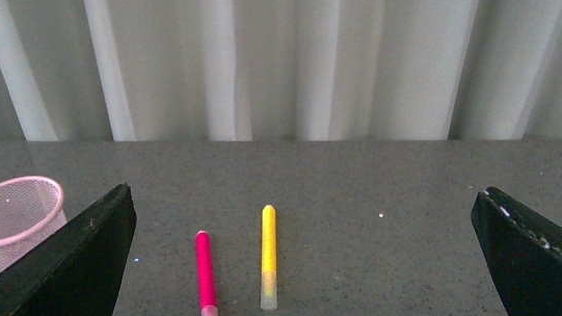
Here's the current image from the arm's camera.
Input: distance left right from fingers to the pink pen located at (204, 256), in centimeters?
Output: left by 7.0 cm
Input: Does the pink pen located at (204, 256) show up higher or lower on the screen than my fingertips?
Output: lower
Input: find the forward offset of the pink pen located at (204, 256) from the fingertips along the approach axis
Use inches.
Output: 8.6 in
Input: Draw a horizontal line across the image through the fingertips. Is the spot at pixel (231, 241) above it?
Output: no
